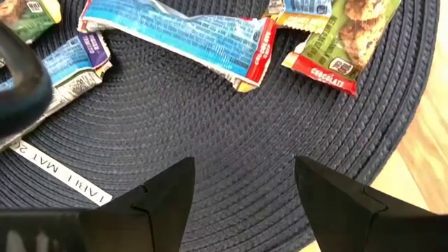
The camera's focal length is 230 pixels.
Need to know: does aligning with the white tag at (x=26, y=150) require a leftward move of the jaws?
yes
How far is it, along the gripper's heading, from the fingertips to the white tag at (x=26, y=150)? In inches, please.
Close to 1.9 in.
